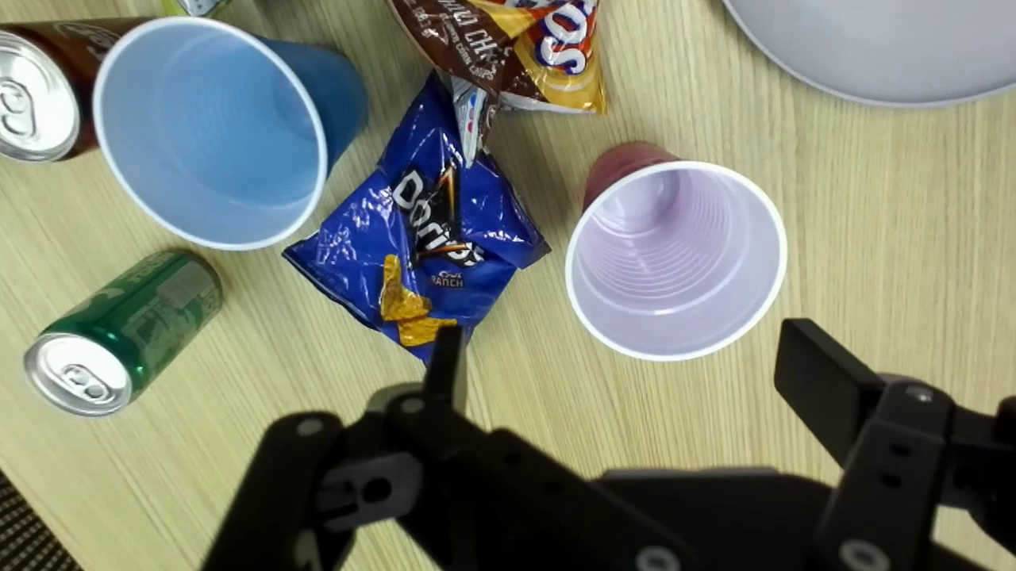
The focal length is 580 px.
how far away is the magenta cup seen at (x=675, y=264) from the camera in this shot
0.322 m

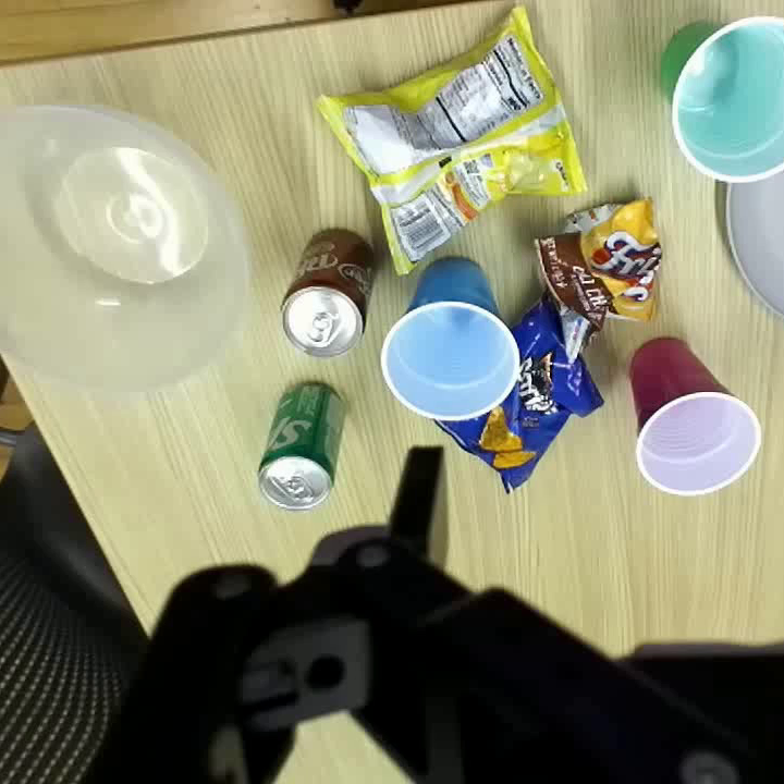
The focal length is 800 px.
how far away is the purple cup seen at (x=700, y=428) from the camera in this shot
0.658 m

